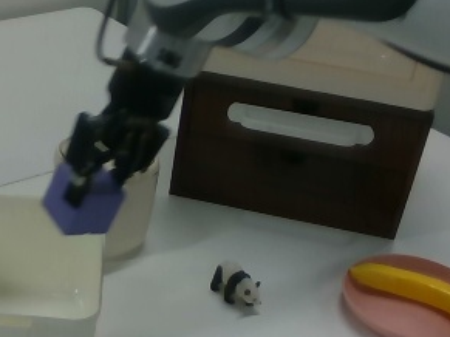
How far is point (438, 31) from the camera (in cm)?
67.7
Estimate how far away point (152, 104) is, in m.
0.957
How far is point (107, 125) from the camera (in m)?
0.969
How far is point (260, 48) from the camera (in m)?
0.862
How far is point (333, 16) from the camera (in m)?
0.711
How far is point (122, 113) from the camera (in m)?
0.969
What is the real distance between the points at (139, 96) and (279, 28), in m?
0.170
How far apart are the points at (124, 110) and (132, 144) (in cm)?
5.6
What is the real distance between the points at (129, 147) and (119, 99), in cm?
6.7
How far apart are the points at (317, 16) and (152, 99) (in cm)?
26.2
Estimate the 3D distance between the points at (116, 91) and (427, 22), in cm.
36.3
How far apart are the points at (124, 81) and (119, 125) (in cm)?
4.7
